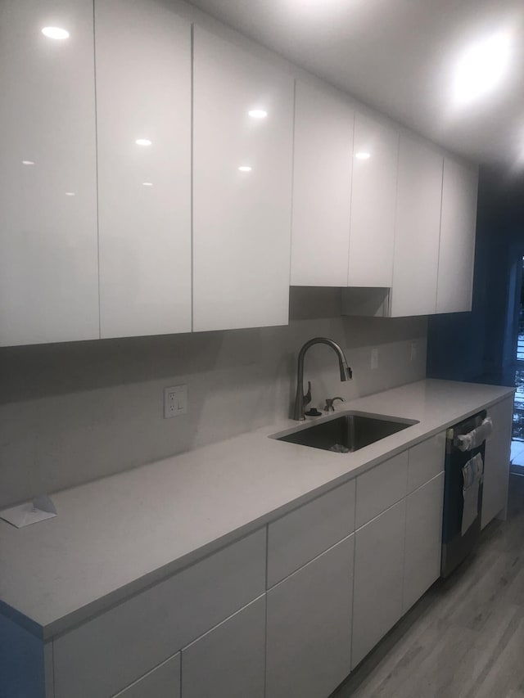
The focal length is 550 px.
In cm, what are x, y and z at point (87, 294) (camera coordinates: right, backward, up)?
(-42, -132, 13)

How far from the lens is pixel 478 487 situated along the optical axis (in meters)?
3.00

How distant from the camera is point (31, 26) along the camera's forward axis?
1165mm

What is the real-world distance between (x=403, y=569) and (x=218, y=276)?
1502mm

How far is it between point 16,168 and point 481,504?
9.65ft

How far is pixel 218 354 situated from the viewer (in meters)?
2.18

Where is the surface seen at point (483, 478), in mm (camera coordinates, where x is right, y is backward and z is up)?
(1251, -3121, -731)

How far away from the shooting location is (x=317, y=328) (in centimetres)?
278

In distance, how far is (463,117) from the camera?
98.3 inches

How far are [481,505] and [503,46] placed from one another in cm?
233

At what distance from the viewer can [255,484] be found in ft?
5.67

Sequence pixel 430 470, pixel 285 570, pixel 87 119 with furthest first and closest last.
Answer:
pixel 430 470
pixel 285 570
pixel 87 119

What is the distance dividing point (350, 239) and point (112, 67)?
1.26 metres

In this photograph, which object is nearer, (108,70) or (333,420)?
(108,70)

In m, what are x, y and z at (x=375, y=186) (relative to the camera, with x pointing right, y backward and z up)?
(0.51, -2.47, 0.73)

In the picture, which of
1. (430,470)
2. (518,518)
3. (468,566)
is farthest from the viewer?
(518,518)

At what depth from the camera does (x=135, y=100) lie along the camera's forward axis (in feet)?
4.57

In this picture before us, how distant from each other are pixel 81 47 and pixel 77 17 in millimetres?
62

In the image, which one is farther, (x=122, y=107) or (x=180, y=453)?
(x=180, y=453)

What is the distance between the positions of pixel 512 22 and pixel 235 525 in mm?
1639

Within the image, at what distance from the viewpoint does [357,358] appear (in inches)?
123

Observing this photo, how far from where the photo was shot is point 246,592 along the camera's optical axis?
146 centimetres
